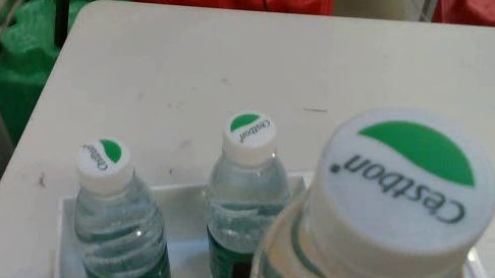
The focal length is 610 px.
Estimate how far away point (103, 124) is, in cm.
64.6
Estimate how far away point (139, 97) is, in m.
0.672
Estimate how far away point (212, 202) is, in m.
0.404
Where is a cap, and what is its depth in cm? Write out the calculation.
Position in the image: (104, 164)
Endpoints: (98, 140), (111, 194)
Span in pixels = sqrt((111 - 98)^2 + (194 - 140)^2) = 56 px
True span: about 3.3 cm
Depth = focal length * true span / span in pixels = 610 * 3.3 / 56 = 35.9 cm
